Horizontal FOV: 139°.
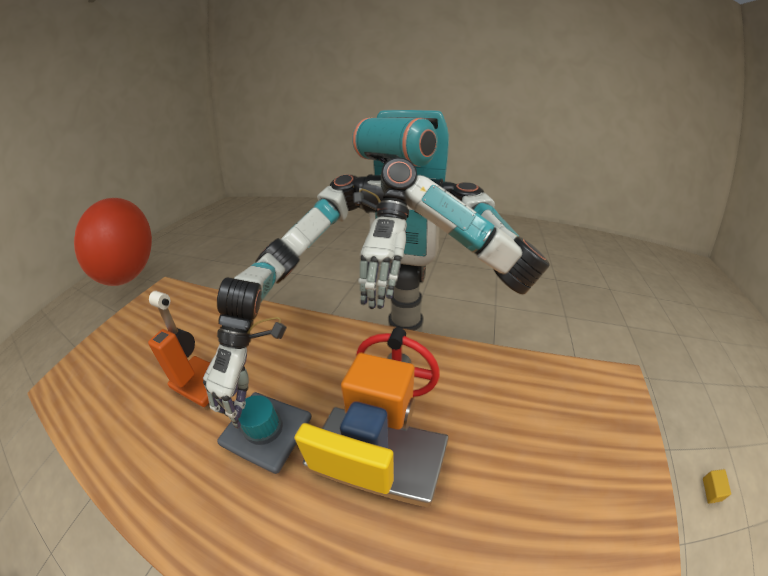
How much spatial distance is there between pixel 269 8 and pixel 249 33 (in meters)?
0.57

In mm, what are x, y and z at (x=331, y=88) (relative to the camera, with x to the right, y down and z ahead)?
(-790, -3003, 4058)

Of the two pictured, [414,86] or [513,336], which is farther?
[414,86]

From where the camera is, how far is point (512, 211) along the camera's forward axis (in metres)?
4.23

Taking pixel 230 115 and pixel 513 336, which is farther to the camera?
pixel 230 115

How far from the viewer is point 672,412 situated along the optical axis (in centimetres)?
131.5

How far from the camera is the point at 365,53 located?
11.921 ft

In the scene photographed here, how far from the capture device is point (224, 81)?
4400mm

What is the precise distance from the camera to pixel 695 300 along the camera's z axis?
2.30 meters

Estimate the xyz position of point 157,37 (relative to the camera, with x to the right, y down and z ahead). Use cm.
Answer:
(-368.7, -407.8, 301.4)

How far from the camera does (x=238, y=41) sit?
3.91 metres

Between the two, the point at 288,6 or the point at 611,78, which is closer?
the point at 611,78

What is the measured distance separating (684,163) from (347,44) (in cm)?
522.1

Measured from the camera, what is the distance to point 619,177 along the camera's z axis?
337.7 centimetres

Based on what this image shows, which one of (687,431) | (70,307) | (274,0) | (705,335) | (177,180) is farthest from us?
(177,180)

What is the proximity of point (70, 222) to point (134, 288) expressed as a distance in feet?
5.70

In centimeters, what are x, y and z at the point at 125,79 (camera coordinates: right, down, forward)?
(-388.5, -313.4, 285.3)

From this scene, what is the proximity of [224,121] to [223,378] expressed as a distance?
610.3cm

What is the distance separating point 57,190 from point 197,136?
2819 mm

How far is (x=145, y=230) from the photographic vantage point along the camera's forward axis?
2.02 metres

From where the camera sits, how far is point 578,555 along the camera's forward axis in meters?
0.36

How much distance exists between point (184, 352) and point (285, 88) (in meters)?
5.04

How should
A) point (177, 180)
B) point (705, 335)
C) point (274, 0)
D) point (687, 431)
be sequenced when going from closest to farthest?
point (687, 431), point (705, 335), point (274, 0), point (177, 180)
